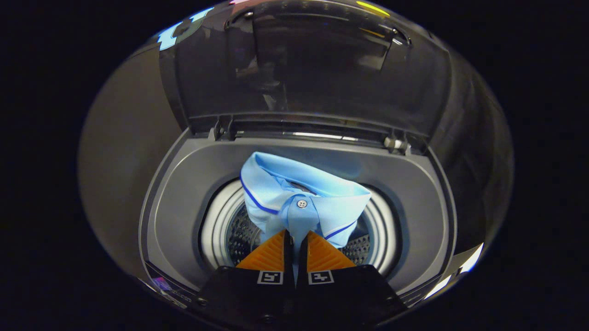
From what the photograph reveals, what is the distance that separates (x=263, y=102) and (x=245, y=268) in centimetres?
18.4

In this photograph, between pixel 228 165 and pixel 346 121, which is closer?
pixel 346 121

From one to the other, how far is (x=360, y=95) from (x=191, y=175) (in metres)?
0.241

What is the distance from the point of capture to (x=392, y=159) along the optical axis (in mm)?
171

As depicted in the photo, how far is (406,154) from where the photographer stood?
17.0 cm

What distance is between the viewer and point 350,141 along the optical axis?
0.601 feet

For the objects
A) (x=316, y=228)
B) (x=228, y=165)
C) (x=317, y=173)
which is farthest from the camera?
(x=228, y=165)

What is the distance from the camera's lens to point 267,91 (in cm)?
14.4

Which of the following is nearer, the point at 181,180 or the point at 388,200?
the point at 181,180

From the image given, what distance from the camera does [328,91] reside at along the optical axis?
0.462 feet

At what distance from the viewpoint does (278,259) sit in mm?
90

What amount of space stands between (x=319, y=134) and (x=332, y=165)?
0.049 meters

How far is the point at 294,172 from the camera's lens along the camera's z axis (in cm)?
16.9

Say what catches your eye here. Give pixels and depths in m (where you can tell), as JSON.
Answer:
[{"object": "light blue shirt", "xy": [294, 189]}, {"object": "control strip", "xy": [170, 289]}, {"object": "top-loading washing machine", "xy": [184, 193], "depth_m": 0.157}]

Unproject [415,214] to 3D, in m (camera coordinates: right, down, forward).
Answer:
(0.170, 0.071, 0.159)

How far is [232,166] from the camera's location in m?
0.203

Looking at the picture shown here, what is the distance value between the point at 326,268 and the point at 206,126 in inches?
9.22

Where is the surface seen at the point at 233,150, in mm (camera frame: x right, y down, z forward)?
(-82, -31, 179)
